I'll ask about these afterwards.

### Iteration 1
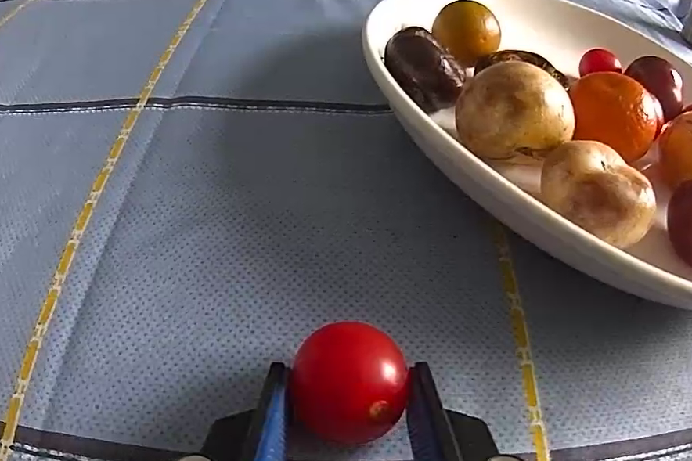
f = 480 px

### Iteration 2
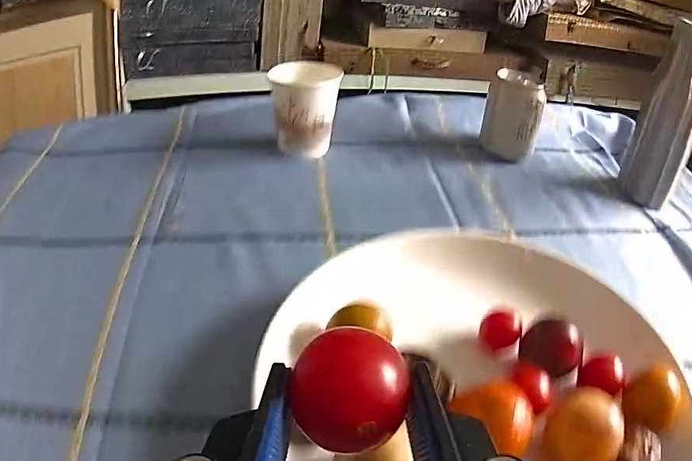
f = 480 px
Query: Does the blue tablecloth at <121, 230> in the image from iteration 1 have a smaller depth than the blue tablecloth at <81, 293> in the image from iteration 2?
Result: yes
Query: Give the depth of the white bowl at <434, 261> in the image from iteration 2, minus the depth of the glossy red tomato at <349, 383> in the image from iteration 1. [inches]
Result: 8.6 in
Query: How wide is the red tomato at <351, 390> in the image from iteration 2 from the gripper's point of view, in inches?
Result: around 1.1 in
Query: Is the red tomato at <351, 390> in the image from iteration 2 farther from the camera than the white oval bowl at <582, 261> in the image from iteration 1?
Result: no
